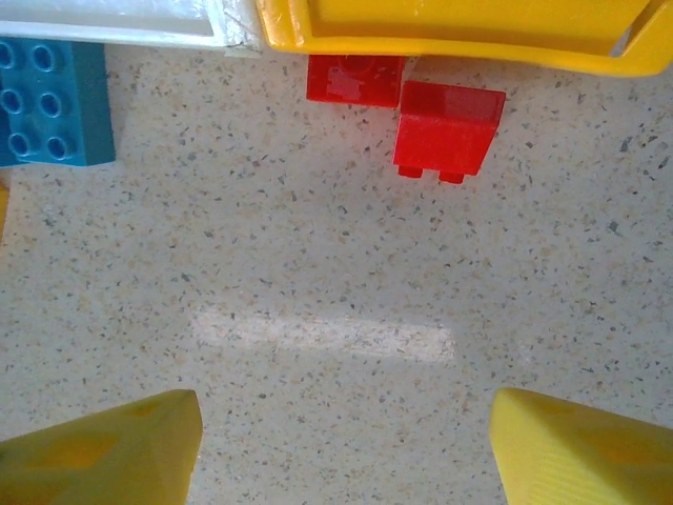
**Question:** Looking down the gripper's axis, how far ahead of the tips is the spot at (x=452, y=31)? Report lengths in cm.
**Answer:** 6.9 centimetres in the pointing direction.

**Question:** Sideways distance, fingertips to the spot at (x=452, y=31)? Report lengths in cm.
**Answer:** Looks like 3.2 centimetres to the right.

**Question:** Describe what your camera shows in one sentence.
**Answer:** Between two yellow gripper fingers is a speckled pale surface with red and blue toy bricks on it, and the edges of a white and a yellow container show at the top.

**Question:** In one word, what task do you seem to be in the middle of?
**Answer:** Sorting

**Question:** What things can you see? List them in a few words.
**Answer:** Red bricks, blue brick, yellow and white containers, gripper fingers

